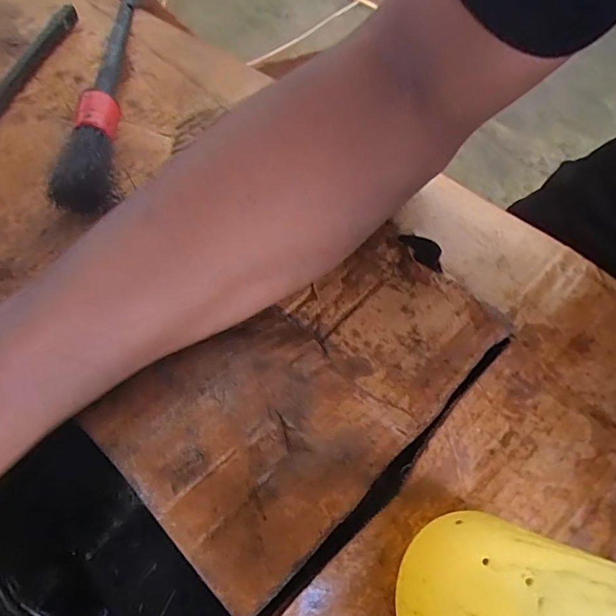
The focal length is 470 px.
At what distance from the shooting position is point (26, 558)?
259mm

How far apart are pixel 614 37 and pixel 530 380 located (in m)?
0.346

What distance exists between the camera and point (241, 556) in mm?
180

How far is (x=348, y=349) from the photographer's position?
248 mm

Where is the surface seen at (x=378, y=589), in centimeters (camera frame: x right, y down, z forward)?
(3.0, 12.2, 20.1)

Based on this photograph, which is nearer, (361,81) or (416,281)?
(361,81)

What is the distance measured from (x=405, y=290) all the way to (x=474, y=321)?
40 mm

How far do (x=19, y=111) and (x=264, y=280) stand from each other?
0.217 metres

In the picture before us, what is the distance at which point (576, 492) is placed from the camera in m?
0.229

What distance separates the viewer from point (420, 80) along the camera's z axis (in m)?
0.222

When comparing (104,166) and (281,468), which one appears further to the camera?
(104,166)

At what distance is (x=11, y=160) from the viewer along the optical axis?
11.09 inches

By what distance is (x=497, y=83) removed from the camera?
0.221m

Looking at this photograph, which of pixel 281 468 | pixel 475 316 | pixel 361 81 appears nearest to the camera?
pixel 281 468

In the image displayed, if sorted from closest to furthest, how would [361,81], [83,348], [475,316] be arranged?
[83,348] < [361,81] < [475,316]

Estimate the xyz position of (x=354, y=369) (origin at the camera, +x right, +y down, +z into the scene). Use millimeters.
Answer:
(24, 32, 242)

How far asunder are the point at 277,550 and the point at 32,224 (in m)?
0.224

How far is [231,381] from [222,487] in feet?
0.155

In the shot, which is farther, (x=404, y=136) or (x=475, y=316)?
(x=475, y=316)

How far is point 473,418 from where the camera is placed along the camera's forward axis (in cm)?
23.6

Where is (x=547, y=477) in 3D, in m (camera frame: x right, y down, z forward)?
(0.116, 0.083, 0.231)

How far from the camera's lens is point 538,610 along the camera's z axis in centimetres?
11.9

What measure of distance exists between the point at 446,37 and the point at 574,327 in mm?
165
